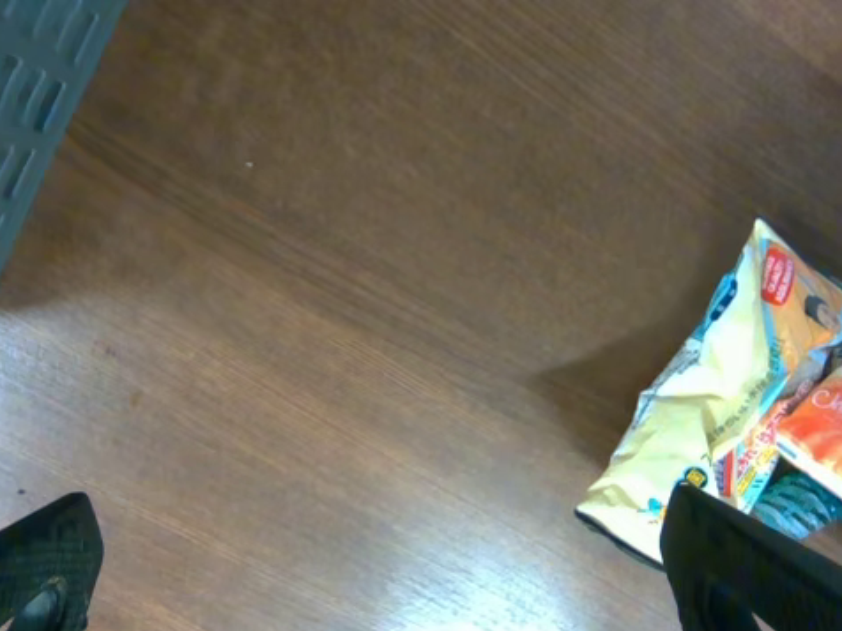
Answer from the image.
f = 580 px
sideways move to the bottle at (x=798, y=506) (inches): 10.1 right
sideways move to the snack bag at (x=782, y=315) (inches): 8.3 right
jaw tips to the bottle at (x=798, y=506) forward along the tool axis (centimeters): 19.5
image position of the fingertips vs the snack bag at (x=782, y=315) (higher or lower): lower
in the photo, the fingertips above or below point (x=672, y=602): above
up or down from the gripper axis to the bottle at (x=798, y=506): down
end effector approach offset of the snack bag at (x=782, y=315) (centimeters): 20.1
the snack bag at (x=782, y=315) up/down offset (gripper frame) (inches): 2.3 down
